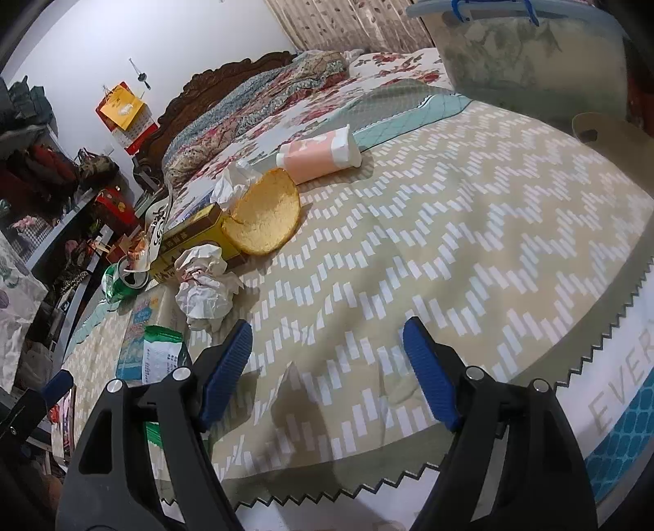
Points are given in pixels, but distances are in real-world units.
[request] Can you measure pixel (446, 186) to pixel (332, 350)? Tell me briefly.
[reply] ~147 mm
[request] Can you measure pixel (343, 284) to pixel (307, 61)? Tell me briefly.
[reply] ~1626 mm
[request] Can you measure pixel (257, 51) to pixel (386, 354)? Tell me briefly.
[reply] ~2574 mm
